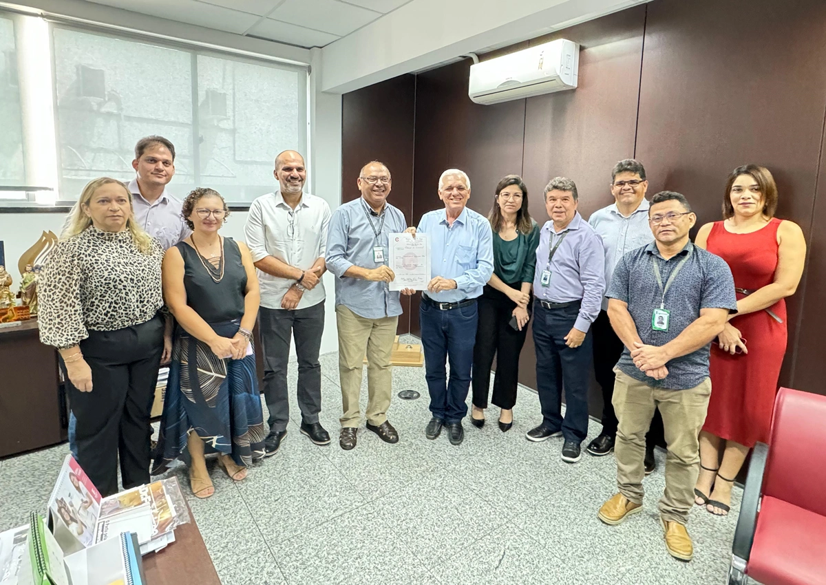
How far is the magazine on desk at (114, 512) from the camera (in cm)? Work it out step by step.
Endpoints: (47, 505), (186, 505)
Real size ≈ 36.8 cm
Size in pixels = 186 - 47 = 139 px
Focal length ≈ 490 px
Distance from the camera = focal length × real size / size in pixels = 490 × 36.8 / 139 = 129.7 cm
